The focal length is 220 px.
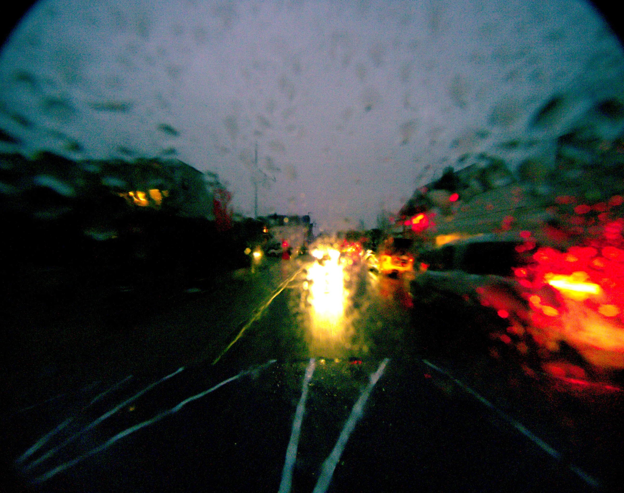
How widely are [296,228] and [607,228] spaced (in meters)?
42.8

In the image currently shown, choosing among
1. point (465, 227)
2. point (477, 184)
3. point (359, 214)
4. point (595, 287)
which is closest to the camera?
point (595, 287)

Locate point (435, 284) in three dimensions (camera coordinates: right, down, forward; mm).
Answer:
(2569, 745, 4595)

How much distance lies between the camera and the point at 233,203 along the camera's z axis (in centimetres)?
2189

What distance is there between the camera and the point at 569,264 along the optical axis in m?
2.41

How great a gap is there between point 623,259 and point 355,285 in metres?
7.28

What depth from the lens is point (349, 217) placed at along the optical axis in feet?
159

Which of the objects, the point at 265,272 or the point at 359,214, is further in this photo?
the point at 359,214

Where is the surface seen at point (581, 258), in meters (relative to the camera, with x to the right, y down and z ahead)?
(2.91, 0.11, 2.37)

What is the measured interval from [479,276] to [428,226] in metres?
19.3

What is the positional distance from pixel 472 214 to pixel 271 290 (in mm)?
14227

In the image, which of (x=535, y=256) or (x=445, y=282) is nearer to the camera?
(x=535, y=256)

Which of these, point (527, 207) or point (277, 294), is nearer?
point (277, 294)

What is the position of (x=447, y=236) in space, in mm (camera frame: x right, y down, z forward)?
(9710, -941, 15871)

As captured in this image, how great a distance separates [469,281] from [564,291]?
1421 millimetres

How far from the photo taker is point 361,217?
1894 inches

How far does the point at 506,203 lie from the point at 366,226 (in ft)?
107

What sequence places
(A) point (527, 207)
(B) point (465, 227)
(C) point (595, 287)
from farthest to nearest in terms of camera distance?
(B) point (465, 227), (A) point (527, 207), (C) point (595, 287)

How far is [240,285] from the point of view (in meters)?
10.4

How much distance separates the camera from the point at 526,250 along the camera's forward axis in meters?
2.91

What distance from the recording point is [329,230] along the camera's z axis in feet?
180

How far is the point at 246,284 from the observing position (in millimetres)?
9775

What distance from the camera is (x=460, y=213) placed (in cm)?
1591
